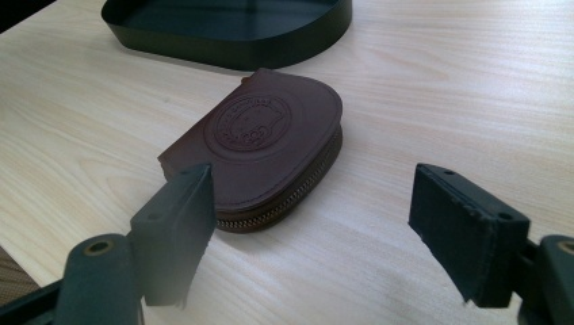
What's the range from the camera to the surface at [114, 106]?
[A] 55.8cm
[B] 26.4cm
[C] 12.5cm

B

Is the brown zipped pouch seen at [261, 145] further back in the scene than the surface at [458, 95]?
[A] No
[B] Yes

A

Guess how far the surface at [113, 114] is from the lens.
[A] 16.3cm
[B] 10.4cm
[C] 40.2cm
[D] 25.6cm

D

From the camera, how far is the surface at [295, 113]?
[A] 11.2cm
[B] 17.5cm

B

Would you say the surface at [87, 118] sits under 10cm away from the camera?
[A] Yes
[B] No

B

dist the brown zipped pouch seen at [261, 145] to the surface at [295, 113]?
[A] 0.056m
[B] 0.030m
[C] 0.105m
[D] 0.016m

B

